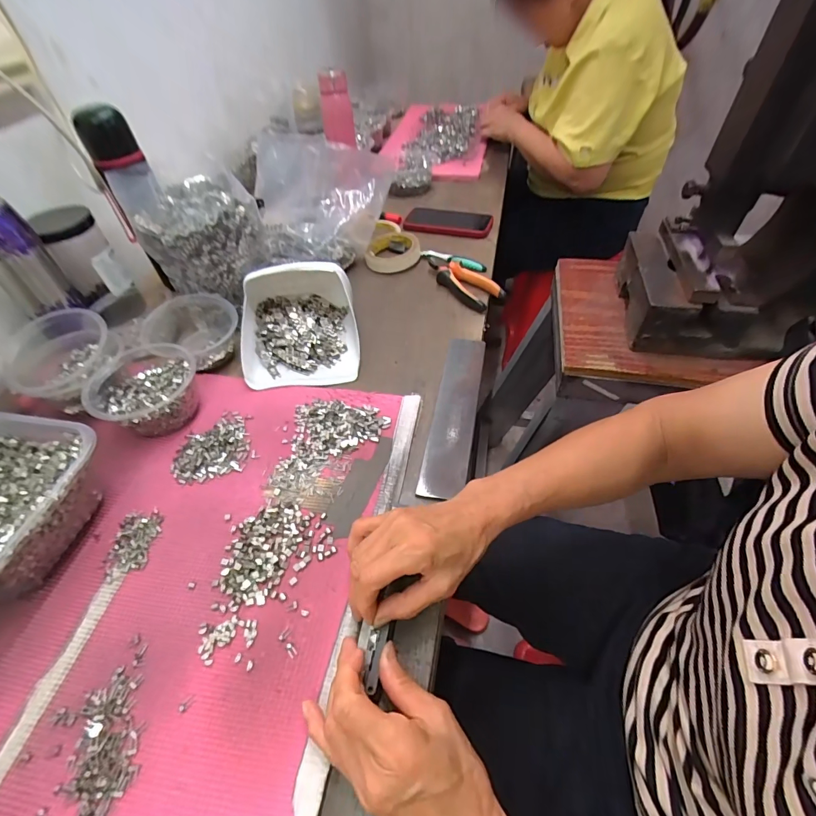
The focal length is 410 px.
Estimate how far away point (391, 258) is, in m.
0.715
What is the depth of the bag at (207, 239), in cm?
57.3
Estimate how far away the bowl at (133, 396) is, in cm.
48.3
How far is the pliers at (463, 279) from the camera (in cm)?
66.2
